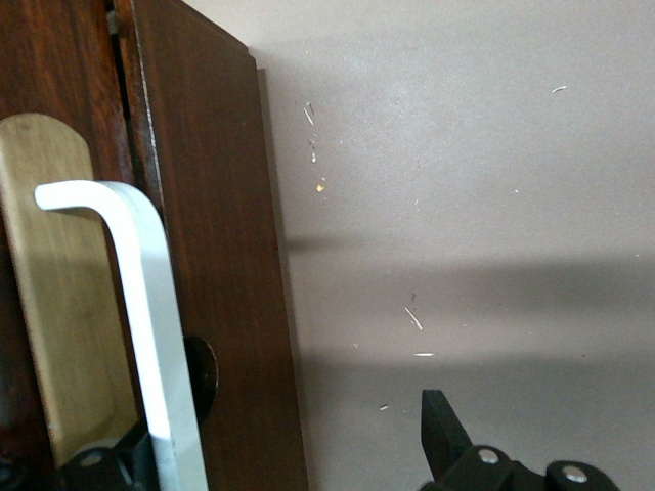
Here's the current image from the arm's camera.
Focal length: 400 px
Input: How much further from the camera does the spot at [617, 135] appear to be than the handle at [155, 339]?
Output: The spot at [617, 135] sits 8.7 centimetres further back.
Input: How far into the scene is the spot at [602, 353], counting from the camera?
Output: I'd estimate 21.8 centimetres.
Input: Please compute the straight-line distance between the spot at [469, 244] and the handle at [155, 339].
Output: That's roughly 17.8 centimetres.
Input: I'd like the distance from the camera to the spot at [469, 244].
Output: Maybe 23.0 centimetres.
